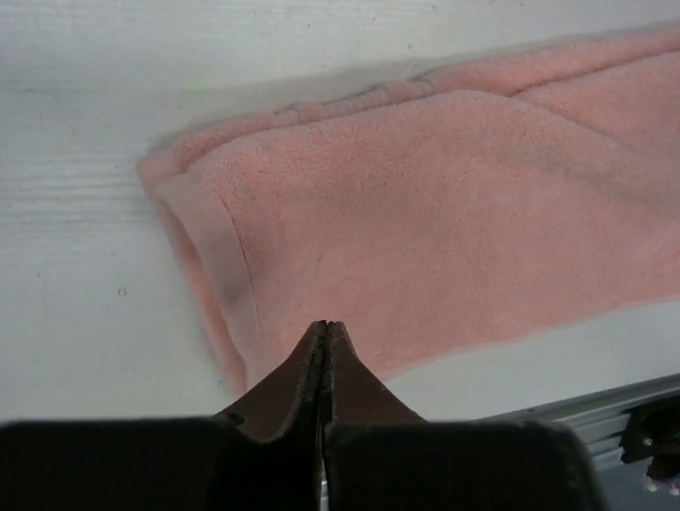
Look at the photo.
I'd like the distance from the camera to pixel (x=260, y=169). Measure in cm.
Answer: 18.3 centimetres
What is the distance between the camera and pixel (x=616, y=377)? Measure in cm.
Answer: 37.5 centimetres
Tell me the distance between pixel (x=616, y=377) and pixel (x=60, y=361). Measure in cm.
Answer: 42.2 centimetres
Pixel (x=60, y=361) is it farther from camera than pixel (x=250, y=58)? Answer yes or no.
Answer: yes
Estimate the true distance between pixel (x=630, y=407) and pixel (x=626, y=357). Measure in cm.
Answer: 7.0 centimetres
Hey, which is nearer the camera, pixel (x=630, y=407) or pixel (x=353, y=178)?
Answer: pixel (x=353, y=178)
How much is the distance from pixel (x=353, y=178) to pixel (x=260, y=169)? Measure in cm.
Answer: 4.3 centimetres
